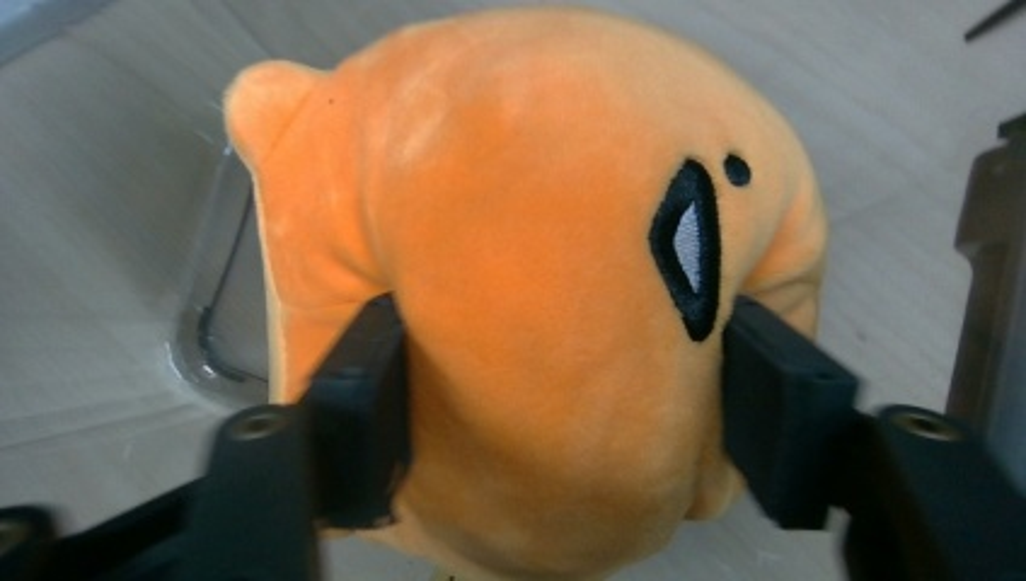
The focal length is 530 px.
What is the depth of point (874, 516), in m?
0.06
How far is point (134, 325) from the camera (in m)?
0.21
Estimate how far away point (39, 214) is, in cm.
21.7
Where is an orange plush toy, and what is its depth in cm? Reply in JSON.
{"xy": [533, 173], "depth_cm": 8.0}
